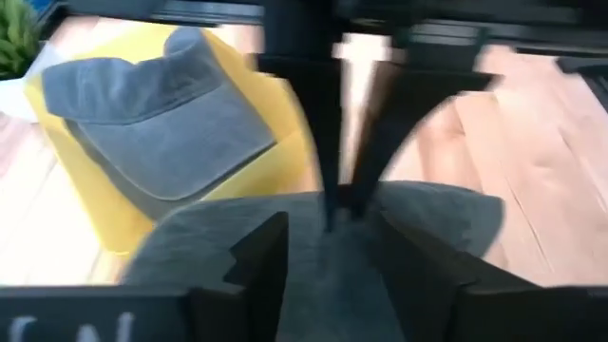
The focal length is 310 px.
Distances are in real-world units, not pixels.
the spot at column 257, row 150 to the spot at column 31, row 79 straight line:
10.0 in
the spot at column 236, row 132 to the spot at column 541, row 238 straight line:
10.6 in
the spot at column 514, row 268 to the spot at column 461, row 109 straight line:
7.0 in
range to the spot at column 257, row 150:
10.1 in
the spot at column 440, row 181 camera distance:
11.5 in
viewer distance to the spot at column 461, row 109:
13.4 in
